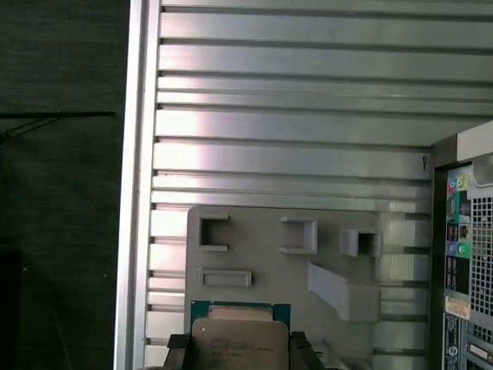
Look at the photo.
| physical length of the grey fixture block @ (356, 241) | 45 mm |
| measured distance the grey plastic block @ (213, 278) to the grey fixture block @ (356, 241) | 158 mm |
